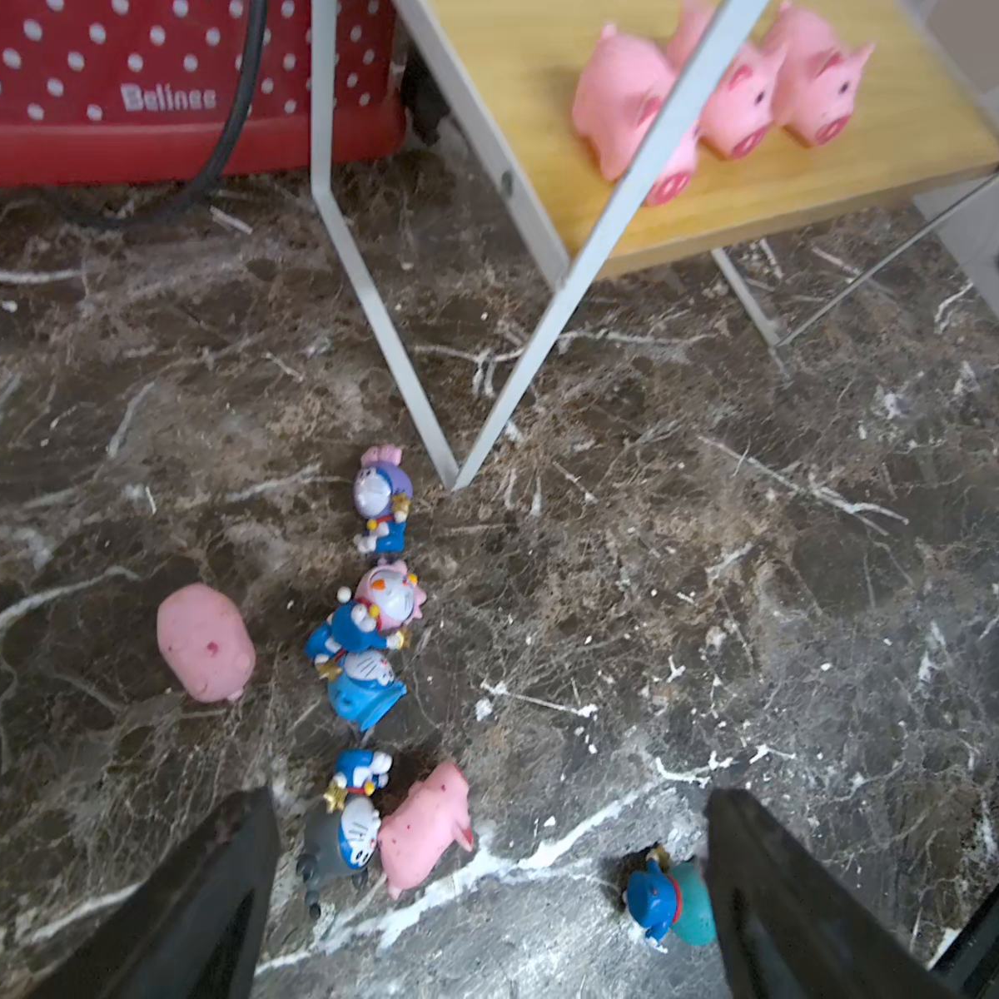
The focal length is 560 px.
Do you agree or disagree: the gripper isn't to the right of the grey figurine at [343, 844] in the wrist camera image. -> disagree
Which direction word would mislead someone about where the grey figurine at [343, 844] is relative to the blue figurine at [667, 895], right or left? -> right
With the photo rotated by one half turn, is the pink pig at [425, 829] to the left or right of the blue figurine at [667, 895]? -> right
